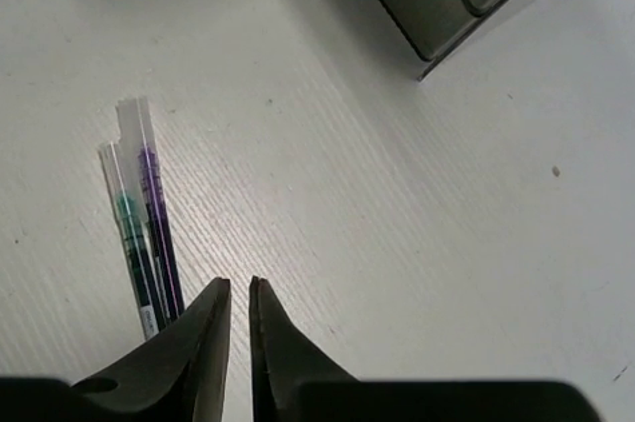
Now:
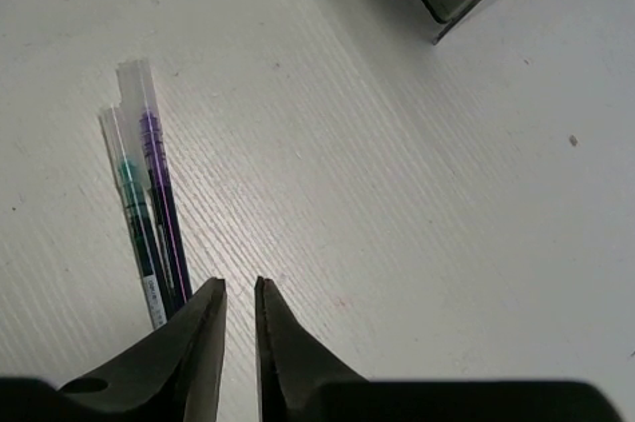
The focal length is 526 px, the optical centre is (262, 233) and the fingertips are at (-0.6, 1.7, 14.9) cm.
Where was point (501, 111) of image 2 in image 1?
[486, 144]
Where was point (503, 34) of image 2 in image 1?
[486, 70]
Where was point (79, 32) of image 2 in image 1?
[81, 72]
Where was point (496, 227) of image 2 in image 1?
[482, 257]
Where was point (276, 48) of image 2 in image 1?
[268, 86]
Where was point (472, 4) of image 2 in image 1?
[455, 45]
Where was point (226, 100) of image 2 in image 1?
[221, 135]
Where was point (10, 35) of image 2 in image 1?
[14, 75]
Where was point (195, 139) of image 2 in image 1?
[191, 172]
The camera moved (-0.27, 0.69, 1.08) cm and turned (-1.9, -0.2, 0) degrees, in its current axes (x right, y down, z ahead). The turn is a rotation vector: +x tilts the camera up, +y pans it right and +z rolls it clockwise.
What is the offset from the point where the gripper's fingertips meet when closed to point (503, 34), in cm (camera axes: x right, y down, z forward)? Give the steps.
Same point in image 1: (486, 70)
Lens distortion: small, but there's too little parallax to triangulate reliably
Depth by eye ~ 31.4 cm
Right of the camera ~ 14.6 cm
Down from the camera ~ -12.1 cm
Offset = (right, down, depth) - fingertips = (14.6, -12.1, 31.4) - (-0.6, 1.7, 14.9) = (15.2, -13.8, 16.5) cm
Is that point where the fingertips would close? no
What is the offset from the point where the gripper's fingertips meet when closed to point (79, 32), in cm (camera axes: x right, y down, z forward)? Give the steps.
Same point in image 1: (81, 72)
Lens distortion: small
Corrected for the turn = (81, 72) rotated by (1.9, 0.2, 0) degrees = (81, 53)
Parallax in y = 53 - 32 = 21 px
Pixels from centre = 53 - 233 = -180 px
Depth = (focal length * move down - pixels from centre * move ahead) / parallax = (526 * 0.69 - (-180) * 1.08) / 21 = (362.94 - (-194.4)) / 21 = 557.34 / 21 = 26.5 cm
Right of the camera = (x - centre x) * depth / focal length = (79 - 262) * 26.5 / 526 = -9.2 cm
Down from the camera = (y - centre y) * depth / focal length = (32 - 233) * 26.5 / 526 = -10.1 cm
Offset = (right, down, depth) - fingertips = (-9.2, -10.1, 26.5) - (-0.6, 1.7, 14.9) = (-8.6, -11.8, 11.6) cm
Is that point where the fingertips would close? no
